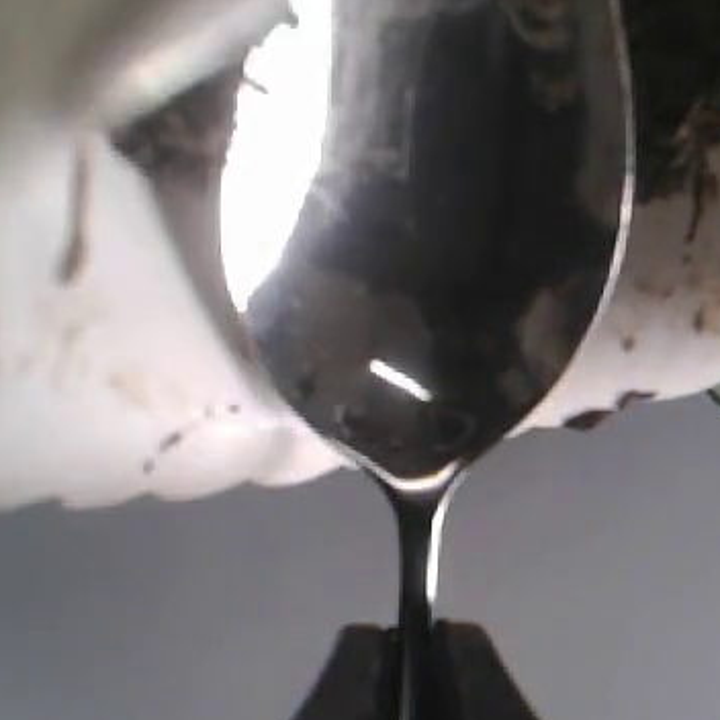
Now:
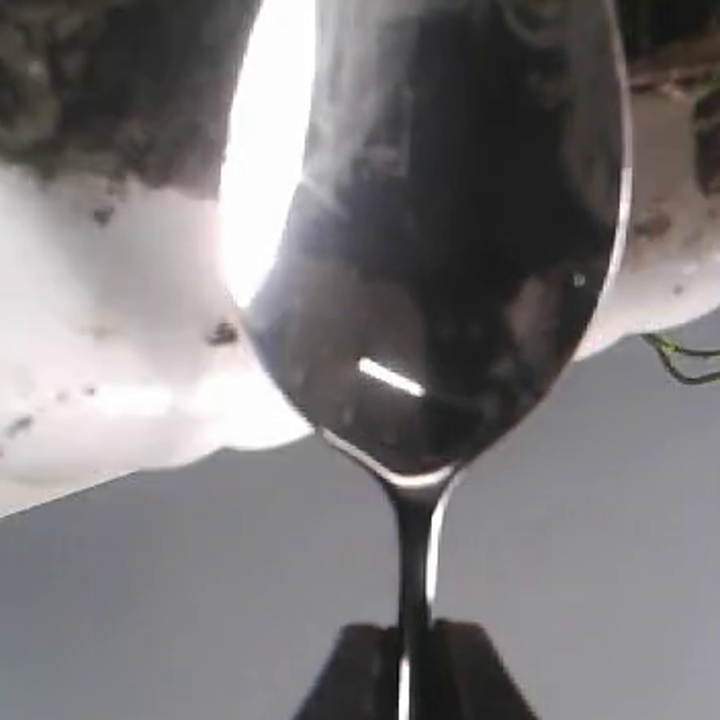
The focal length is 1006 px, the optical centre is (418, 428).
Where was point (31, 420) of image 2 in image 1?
[180, 436]
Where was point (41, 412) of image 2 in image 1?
[191, 428]
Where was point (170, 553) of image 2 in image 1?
[171, 545]
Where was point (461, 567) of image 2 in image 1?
[462, 574]
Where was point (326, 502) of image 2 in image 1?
[330, 502]
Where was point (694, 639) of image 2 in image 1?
[692, 658]
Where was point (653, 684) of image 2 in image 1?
[649, 701]
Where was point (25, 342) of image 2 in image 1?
[184, 357]
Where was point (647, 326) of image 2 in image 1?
out of view
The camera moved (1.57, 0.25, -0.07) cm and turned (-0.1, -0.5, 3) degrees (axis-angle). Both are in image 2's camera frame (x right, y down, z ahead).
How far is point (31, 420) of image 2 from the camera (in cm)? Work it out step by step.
Match in image 1: (180, 436)
Lens distortion: small
Corrected for the turn = (180, 436) rotated by (0.1, 0.5, -3) degrees = (190, 446)
Shift in x = 190 - 31 = 159 px
Pixels from centre = 190 - 418 = -228 px
Depth = (focal length × move right - pixels from centre × move ahead) / shift = (1006 × 1.57 - (-228) × (-0.07)) / 159 = (1579.42 - 15.96) / 159 = 1563.46 / 159 = 9.8 cm
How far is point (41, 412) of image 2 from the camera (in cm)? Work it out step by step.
Match in image 1: (191, 428)
Lens distortion: small
Corrected for the turn = (191, 428) rotated by (0.1, 0.5, -3) degrees = (200, 438)
Shift in x = 200 - 41 = 159 px
Pixels from centre = 200 - 418 = -218 px
Depth = (focal length × move right - pixels from centre × move ahead) / shift = (1006 × 1.57 - (-218) × (-0.07)) / 159 = (1579.42 - 15.26) / 159 = 1564.16 / 159 = 9.8 cm
